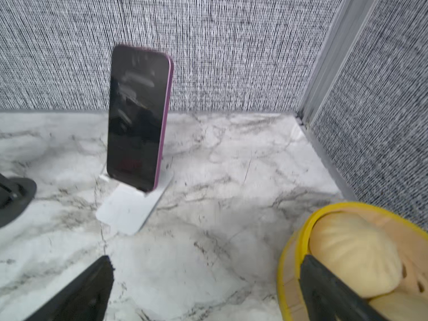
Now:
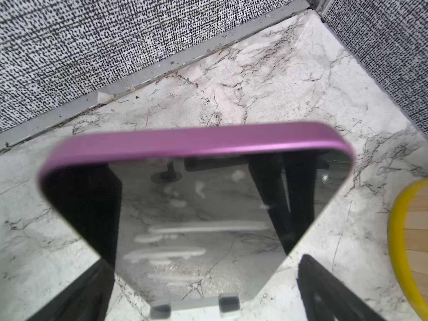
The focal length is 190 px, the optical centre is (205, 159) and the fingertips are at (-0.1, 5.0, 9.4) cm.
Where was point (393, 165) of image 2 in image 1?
[311, 209]
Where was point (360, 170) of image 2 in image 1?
[282, 200]
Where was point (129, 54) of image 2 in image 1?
[174, 99]
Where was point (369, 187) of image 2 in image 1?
[284, 212]
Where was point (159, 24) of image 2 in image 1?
[194, 91]
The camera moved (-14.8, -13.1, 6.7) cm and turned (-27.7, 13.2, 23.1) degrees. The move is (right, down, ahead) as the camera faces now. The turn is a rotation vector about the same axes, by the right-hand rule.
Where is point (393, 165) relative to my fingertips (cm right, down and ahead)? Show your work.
In image 1: (311, 209)
Lens distortion: small
With the camera's turn undone = (311, 209) rotated by (27.7, -13.2, -23.1) degrees = (255, 82)
Disparity in x = 255 − 393 = -138 px
Pixels from centre = 255 − 205 = 50 px
Depth = (focal length × move right − pixels from centre × move ahead) ÷ disparity = (190 × (-14.8) − 50 × 6.7) ÷ (-138) = (-2812 − 335) ÷ (-138) = -3147 ÷ (-138) = 22.8 cm
Right of the camera = (x − centre x) × depth ÷ focal length = (393 − 205) × 22.8 ÷ 190 = 22.6 cm
Down from the camera = (y − centre y) × depth ÷ focal length = (165 − 159) × 22.8 ÷ 190 = 0.7 cm
From the fingertips = (right, down, depth) − fingertips = (22.6, 0.7, 22.8) − (-0.1, 5.0, 9.4) = (22.7, -4.3, 13.4) cm
Is that point where the fingertips would close? no
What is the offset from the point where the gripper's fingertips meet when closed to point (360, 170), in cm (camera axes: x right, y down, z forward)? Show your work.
In image 1: (282, 200)
Lens distortion: small
With the camera's turn undone = (282, 200) rotated by (27.7, -13.2, -23.1) degrees = (228, 84)
Disparity in x = 228 − 360 = -132 px
Pixels from centre = 228 − 205 = 23 px
Depth = (focal length × move right − pixels from centre × move ahead) ÷ disparity = (190 × (-14.8) − 23 × 6.7) ÷ (-132) = (-2812 − 154.1) ÷ (-132) = -2966.1 ÷ (-132) = 22.5 cm
Right of the camera ≈ 18.5 cm
Down from the camera ≈ 1.2 cm
From the fingertips = (right, down, depth) − fingertips = (18.5, 1.2, 22.5) − (-0.1, 5.0, 9.4) = (18.6, -3.8, 13.1) cm
Is that point where the fingertips would close? no
